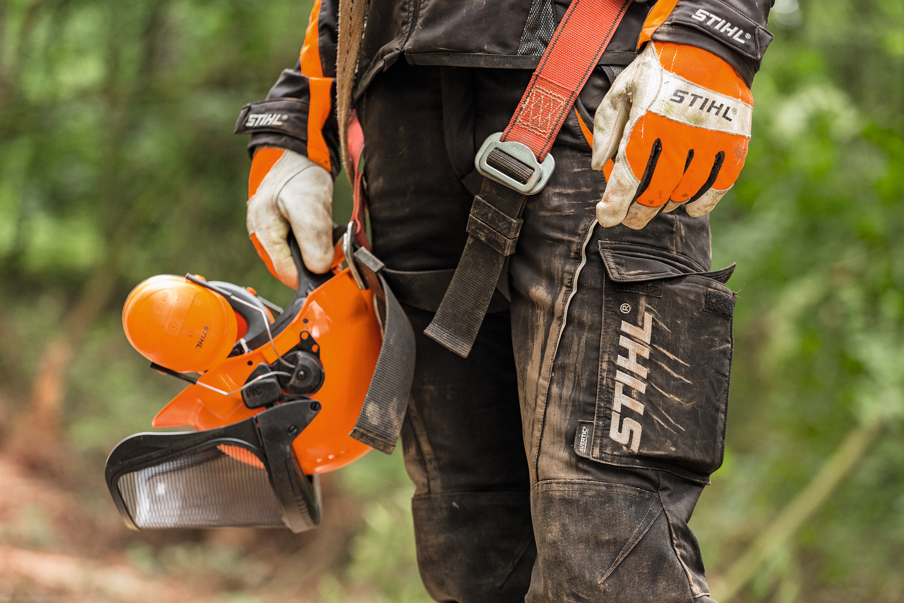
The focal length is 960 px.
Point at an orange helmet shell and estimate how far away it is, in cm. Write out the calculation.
Location: (337, 392)
Endpoints: (156, 427), (380, 331)
Apparent span = √((380 − 156)² + (427 − 331)²) = 244 px
True span ≈ 25.4 cm
Depth = focal length × true span / apparent span = 960 × 25.4 / 244 = 99.9 cm
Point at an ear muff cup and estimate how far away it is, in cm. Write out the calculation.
Location: (179, 323)
Endpoints: (126, 304), (233, 343)
Apparent span = √((233 − 126)² + (343 − 304)²) = 114 px
True span ≈ 11.2 cm
Depth = focal length × true span / apparent span = 960 × 11.2 / 114 = 94.3 cm
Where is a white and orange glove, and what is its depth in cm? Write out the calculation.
Location: (670, 134)
Endpoints: (623, 222), (713, 54)
Apparent span = √((713 − 623)² + (222 − 54)²) = 191 px
True span ≈ 15.6 cm
Depth = focal length × true span / apparent span = 960 × 15.6 / 191 = 78.4 cm
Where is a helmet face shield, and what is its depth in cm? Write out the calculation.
Location: (218, 475)
Endpoints: (107, 486), (315, 475)
Apparent span = √((315 − 107)² + (486 − 475)²) = 208 px
True span ≈ 21.2 cm
Depth = focal length × true span / apparent span = 960 × 21.2 / 208 = 97.8 cm
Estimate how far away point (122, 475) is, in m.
0.964
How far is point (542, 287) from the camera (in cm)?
86.1
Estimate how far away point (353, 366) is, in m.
1.011
